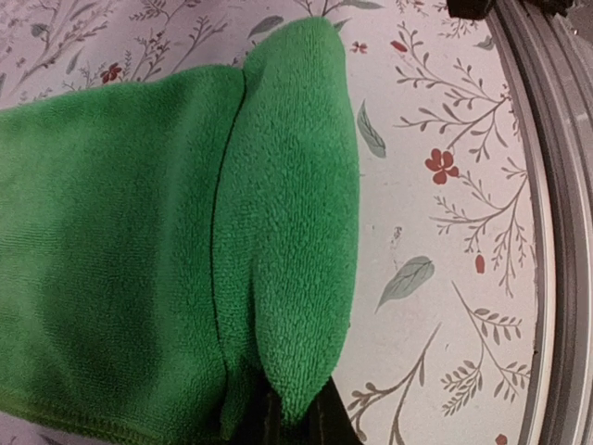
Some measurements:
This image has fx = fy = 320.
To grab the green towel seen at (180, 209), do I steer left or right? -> left
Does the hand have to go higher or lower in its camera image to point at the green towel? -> up
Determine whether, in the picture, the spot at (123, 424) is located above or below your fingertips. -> below
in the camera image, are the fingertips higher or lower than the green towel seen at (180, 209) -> lower
